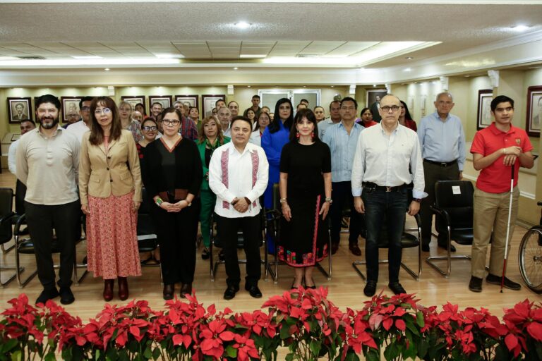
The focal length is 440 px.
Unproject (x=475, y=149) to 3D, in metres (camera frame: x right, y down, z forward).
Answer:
(1.81, -0.27, 3.90)

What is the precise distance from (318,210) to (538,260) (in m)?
2.16

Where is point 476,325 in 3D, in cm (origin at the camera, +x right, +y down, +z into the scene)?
(101, 72, 218)

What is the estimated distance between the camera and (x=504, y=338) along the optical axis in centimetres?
209

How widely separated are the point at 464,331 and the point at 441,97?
3523 millimetres

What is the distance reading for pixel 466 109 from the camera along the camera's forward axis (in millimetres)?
9344

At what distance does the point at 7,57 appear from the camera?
10.4 metres

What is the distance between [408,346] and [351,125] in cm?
310

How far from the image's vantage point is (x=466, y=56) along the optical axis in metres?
7.91

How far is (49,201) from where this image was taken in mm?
3666

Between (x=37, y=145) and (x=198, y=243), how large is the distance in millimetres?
2398

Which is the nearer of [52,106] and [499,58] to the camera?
[52,106]

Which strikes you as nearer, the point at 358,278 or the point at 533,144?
the point at 358,278

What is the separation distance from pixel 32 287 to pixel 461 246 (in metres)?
4.79

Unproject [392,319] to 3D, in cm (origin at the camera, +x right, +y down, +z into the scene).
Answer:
(59, 67, 212)

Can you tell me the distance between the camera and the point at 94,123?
3594 mm

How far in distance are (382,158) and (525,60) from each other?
13.2 ft

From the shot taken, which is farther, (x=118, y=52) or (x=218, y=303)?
(x=118, y=52)

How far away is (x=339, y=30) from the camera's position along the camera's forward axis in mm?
5785

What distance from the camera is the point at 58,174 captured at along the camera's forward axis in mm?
3658

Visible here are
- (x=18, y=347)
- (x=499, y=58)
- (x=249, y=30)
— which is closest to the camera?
(x=18, y=347)

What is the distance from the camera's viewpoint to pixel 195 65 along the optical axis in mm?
11438

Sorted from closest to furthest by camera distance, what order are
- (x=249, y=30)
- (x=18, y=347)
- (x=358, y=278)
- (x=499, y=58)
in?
(x=18, y=347)
(x=358, y=278)
(x=249, y=30)
(x=499, y=58)
